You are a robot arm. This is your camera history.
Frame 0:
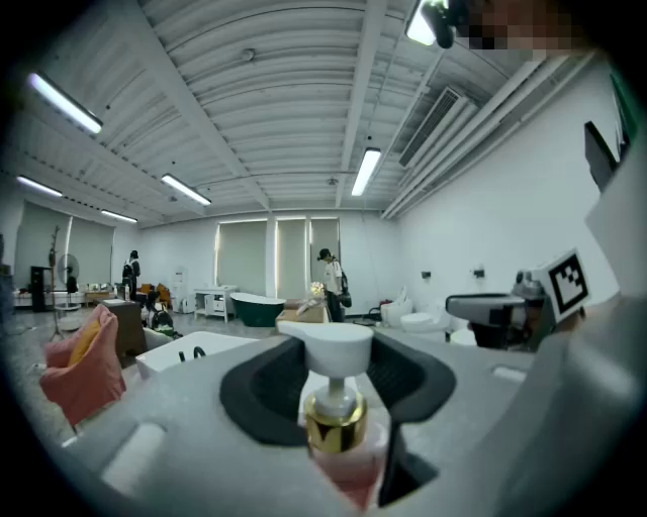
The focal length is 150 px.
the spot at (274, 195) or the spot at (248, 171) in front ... the spot at (248, 171)
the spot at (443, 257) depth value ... 2.25 m
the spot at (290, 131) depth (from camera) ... 1.62 m
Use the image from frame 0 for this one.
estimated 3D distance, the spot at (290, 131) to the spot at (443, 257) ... 2.98 m
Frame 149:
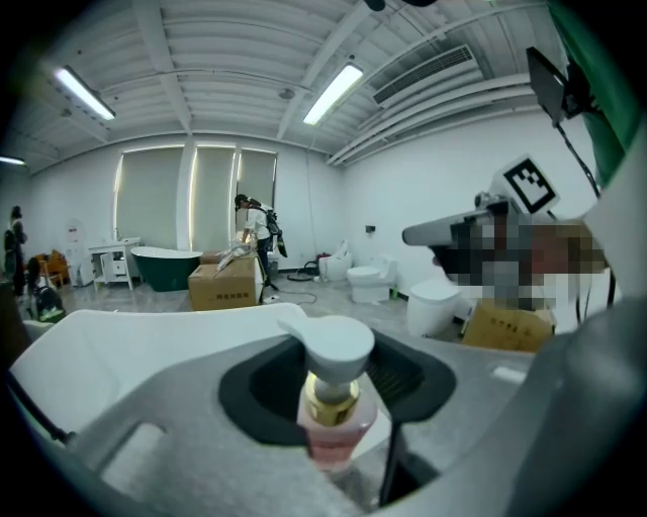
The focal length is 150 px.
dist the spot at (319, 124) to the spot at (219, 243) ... 2.88 m
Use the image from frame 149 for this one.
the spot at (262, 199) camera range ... 2.87 m
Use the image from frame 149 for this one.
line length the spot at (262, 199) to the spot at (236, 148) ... 1.14 m
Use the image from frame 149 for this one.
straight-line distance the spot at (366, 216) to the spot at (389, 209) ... 0.57 m
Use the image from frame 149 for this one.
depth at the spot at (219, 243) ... 2.57 m
